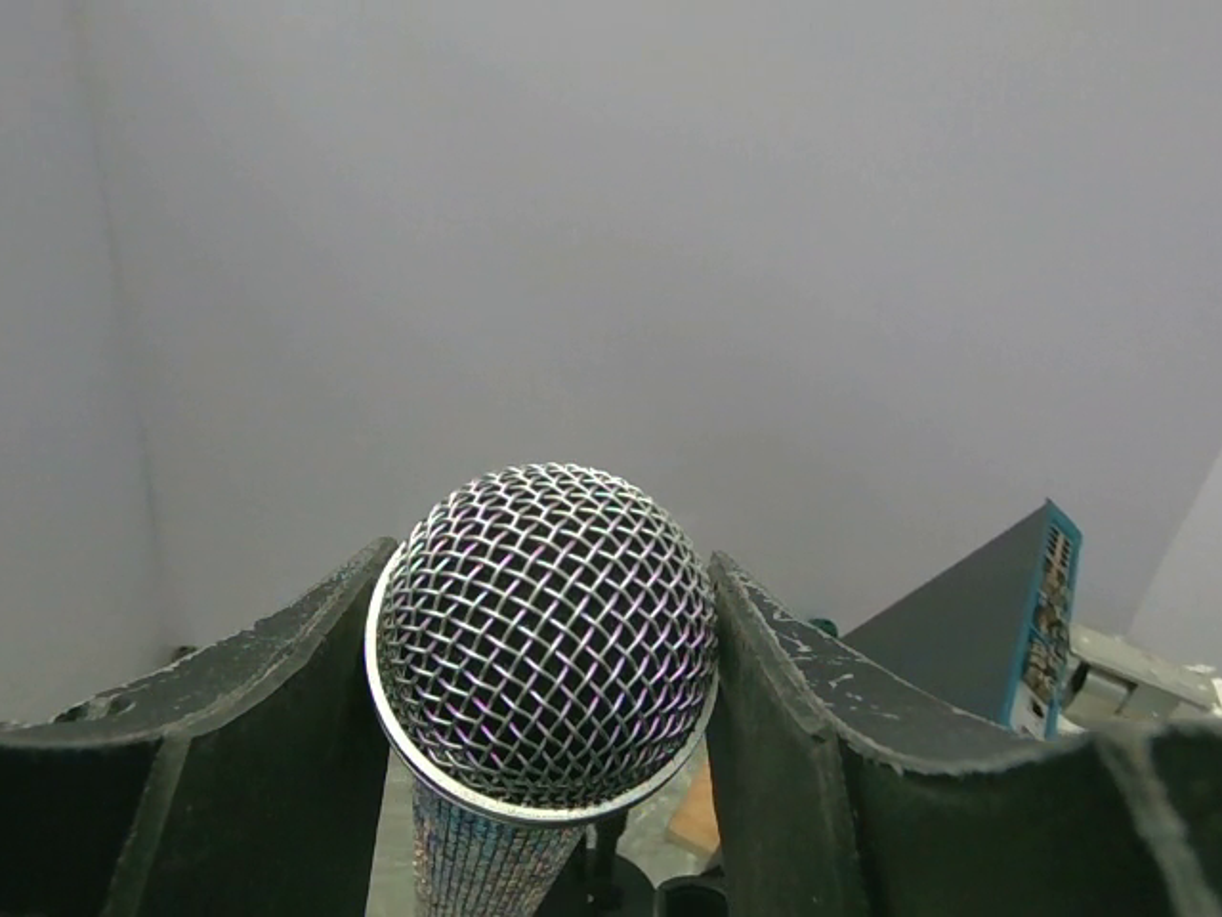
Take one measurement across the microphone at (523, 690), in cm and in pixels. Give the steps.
True size ~ 4.7 cm
Edge pixels: (381, 722), (717, 648)
Apparent size = sqrt((717 - 381)**2 + (722 - 648)**2) = 344 px
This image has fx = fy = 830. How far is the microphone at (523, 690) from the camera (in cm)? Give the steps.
Distance from the camera = focal length * true size / apparent size = 830 * 4.7 / 344 = 11.3 cm
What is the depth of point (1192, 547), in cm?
101.0
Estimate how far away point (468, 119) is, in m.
0.694
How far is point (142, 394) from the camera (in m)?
0.758
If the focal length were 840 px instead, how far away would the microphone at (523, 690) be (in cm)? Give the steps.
Distance from the camera = focal length * true size / apparent size = 840 * 4.7 / 344 = 11.5 cm
